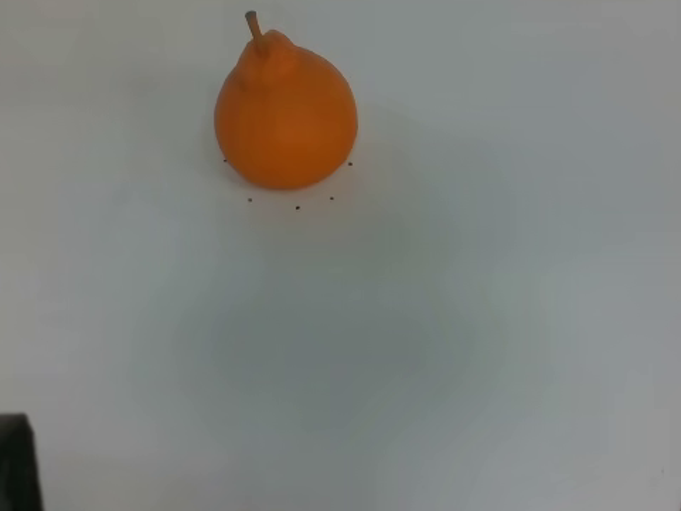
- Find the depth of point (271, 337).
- 0.43 m
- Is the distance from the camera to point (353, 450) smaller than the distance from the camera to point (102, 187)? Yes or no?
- Yes
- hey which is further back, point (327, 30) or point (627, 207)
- Point (327, 30)
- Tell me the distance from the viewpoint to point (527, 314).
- 0.44 m
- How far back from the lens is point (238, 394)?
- 0.41 m
